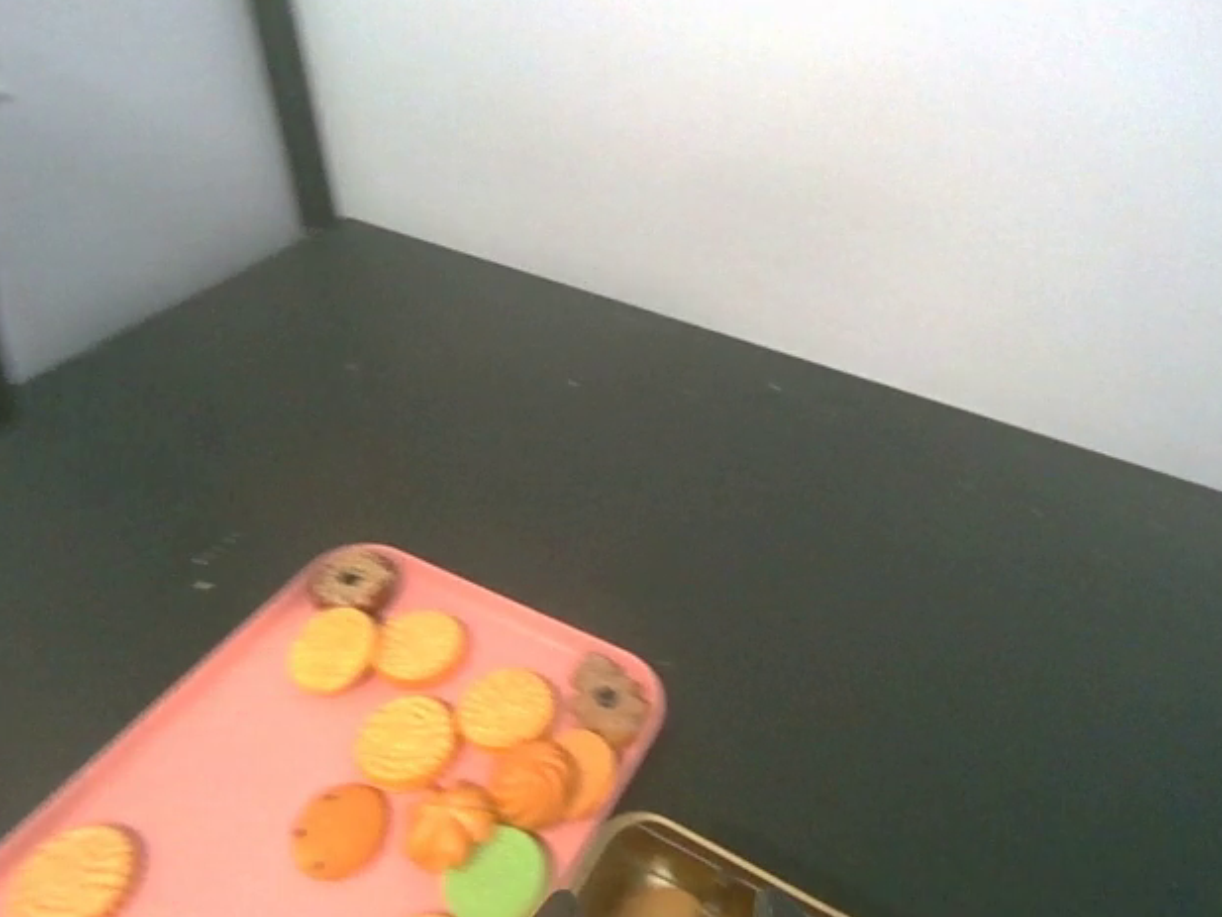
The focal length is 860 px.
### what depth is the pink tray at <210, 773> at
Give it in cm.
40.0 cm.

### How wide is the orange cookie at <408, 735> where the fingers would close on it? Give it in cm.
4.6 cm.

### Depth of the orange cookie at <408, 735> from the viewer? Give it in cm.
40.9 cm.

